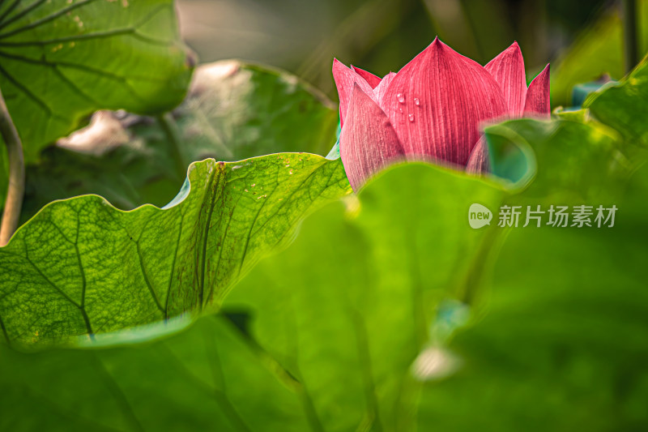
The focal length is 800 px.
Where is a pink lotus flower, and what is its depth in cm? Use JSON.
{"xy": [432, 109], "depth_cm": 47.1}
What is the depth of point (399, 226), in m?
0.372
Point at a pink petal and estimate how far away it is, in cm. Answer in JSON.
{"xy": [442, 103], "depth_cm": 47.0}
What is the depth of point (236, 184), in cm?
54.8
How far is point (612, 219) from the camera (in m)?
0.348
